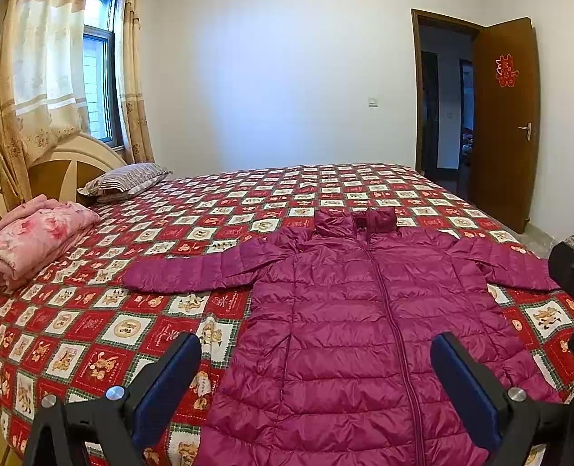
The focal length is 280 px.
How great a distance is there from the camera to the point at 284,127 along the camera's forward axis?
2255 mm

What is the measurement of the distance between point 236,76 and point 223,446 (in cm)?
245.7

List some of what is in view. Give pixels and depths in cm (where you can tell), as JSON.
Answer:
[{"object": "red checkered cover", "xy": [86, 340], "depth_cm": 34.4}, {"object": "striped pillow", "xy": [127, 178], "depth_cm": 133.2}, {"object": "folded pink quilt", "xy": [27, 245]}]

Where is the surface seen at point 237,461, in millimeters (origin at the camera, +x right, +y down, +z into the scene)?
(-56, 219, 198)

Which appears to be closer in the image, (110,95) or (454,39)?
(110,95)

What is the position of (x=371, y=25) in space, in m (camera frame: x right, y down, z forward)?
(0.671, -1.853, 1.853)

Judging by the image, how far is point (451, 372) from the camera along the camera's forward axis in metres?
0.078

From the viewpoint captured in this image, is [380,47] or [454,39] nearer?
[380,47]

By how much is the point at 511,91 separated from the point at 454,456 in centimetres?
265.0

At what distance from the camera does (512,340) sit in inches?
10.49

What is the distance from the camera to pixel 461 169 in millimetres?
3478

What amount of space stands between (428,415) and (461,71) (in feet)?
15.184

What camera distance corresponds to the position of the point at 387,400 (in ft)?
0.779

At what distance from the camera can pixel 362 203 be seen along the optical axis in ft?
2.828

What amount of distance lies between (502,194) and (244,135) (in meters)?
2.395

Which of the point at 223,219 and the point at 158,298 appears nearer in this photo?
the point at 158,298

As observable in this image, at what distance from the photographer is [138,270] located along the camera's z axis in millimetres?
527

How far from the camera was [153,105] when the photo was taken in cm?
206.5
